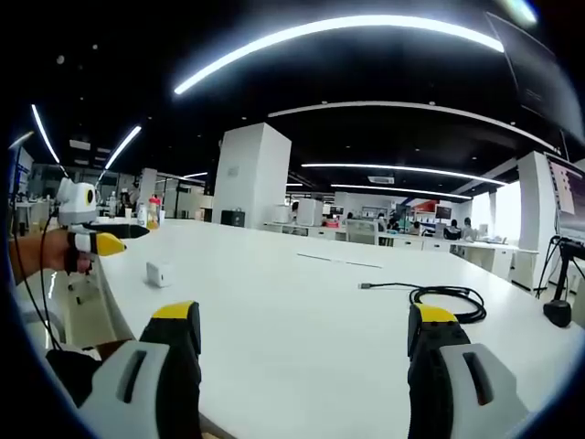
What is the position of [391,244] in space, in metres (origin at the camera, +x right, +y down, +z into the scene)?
(1.137, 0.284, 2.313)

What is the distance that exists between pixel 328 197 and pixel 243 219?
2.868 m

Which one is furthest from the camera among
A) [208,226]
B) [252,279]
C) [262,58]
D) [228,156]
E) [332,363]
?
[228,156]

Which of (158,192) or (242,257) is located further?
(158,192)

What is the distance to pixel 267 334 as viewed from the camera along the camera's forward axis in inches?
7.48

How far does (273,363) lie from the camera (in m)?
0.142

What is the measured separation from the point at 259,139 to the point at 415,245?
3.078 metres

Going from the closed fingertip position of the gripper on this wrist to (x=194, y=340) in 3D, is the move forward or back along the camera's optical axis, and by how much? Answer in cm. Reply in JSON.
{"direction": "back", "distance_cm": 5.6}

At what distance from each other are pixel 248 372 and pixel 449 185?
22.142 feet

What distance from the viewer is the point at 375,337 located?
191mm

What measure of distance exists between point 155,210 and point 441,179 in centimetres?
636.9

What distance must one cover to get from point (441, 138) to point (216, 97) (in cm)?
427.5

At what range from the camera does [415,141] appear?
329.8 centimetres

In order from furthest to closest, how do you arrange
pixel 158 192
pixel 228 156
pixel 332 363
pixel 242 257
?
pixel 158 192 > pixel 228 156 > pixel 242 257 > pixel 332 363

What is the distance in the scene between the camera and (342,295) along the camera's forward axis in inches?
12.98

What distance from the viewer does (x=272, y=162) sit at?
358.1 centimetres

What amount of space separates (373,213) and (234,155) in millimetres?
4050

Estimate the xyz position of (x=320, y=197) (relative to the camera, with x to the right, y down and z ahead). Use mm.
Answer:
(466, -724, 5407)

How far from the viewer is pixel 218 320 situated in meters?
0.198

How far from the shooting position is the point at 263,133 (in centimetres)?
324.7

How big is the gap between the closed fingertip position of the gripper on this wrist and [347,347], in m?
0.099

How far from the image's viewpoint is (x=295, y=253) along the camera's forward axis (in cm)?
68.2

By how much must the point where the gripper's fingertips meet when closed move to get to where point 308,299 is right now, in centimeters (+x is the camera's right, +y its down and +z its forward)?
(-0.4, 7.3, 17.7)

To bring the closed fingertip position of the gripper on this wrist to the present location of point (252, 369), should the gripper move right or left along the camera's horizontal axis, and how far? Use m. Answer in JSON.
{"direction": "left", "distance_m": 0.056}

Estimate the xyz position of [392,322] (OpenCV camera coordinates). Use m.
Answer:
(0.125, 0.141, 0.226)

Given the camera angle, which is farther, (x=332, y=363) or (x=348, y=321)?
(x=348, y=321)
